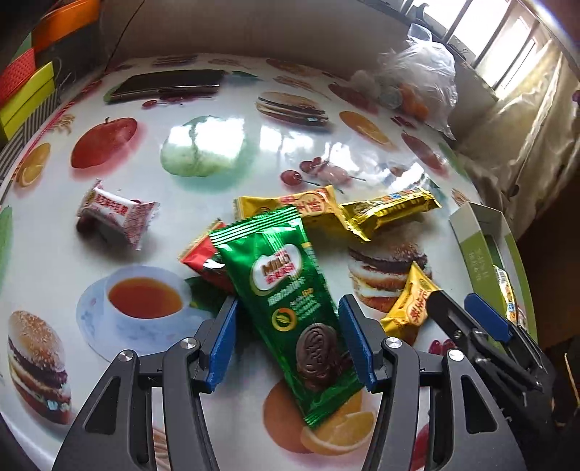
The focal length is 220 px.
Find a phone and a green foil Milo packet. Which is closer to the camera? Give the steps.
Phone: at (190, 80), depth ~ 21.4 cm
Green foil Milo packet: at (266, 252), depth ~ 11.1 cm
Comparison: 11.1 < 21.4
Closer to the camera: green foil Milo packet
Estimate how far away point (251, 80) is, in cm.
25.9
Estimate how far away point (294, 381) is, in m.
0.10
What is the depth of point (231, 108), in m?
0.21
